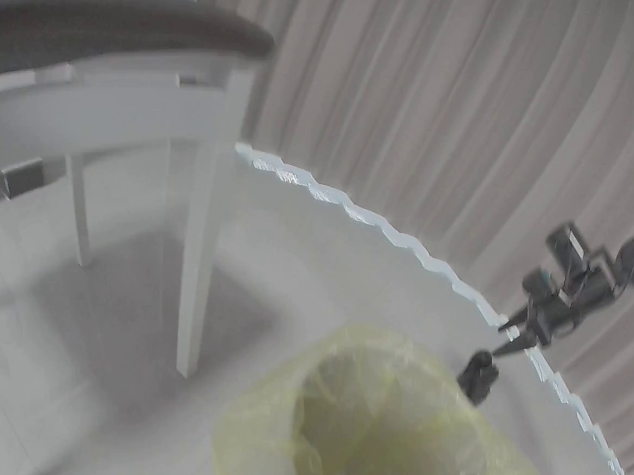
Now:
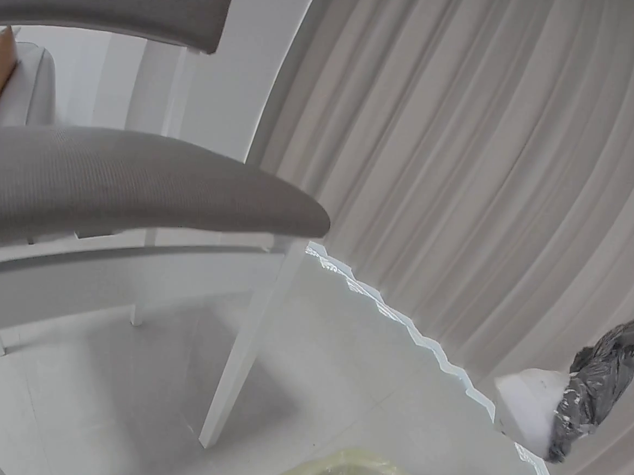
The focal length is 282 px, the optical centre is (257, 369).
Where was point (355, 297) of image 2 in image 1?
[321, 205]
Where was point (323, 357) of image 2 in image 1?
[298, 263]
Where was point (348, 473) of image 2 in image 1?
[357, 353]
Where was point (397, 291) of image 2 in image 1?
[366, 190]
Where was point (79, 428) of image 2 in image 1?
[42, 389]
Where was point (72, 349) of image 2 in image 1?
[20, 310]
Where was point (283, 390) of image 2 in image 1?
[261, 302]
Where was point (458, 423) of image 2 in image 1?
[450, 316]
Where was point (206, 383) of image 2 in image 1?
[174, 309]
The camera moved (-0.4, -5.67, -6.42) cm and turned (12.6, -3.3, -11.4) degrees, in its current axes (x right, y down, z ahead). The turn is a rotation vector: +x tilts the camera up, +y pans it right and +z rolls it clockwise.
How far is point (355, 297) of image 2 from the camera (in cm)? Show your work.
Same point in image 1: (321, 205)
Lens distortion: too large to triangulate
Depth by eye ~ 135.1 cm
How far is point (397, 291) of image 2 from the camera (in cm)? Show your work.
Same point in image 1: (366, 190)
Lens distortion: too large to triangulate
Depth by eye ~ 129.5 cm
